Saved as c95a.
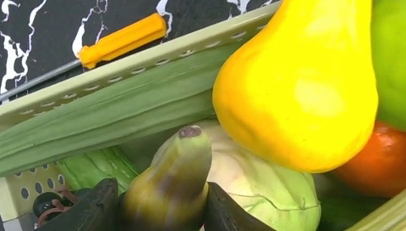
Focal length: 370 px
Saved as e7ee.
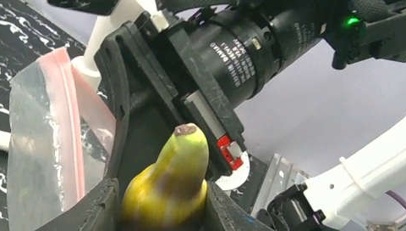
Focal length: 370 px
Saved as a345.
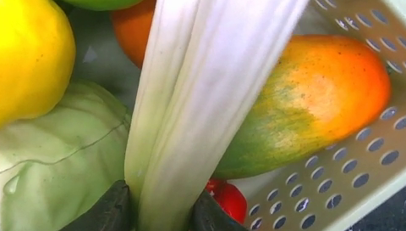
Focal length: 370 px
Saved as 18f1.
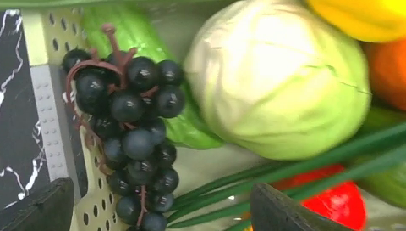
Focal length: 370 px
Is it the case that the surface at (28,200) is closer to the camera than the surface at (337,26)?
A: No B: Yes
B: Yes

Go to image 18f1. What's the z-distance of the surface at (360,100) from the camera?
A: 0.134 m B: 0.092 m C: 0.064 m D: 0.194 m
D: 0.194 m

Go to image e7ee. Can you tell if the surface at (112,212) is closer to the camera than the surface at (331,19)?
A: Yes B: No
A: Yes

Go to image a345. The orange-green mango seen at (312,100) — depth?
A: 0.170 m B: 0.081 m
A: 0.170 m

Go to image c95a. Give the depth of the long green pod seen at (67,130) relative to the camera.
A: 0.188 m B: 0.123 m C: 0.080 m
A: 0.188 m

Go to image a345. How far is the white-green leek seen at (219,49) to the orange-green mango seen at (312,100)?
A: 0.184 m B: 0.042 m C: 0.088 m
C: 0.088 m

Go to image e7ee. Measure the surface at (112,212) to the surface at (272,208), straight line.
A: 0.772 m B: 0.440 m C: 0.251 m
B: 0.440 m

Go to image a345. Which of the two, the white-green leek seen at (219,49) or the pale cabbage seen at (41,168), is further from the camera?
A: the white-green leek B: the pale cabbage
B: the pale cabbage

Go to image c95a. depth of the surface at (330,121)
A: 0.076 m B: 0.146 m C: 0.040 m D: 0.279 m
B: 0.146 m

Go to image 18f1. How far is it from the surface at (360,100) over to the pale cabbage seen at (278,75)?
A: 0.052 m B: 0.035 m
A: 0.052 m

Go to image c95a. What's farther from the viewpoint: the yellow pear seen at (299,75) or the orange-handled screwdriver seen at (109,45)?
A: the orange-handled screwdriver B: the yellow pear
A: the orange-handled screwdriver

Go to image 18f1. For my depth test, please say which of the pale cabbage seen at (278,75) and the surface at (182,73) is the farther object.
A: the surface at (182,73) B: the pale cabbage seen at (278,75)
A: the surface at (182,73)

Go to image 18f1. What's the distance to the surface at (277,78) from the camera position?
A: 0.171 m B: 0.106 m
A: 0.171 m

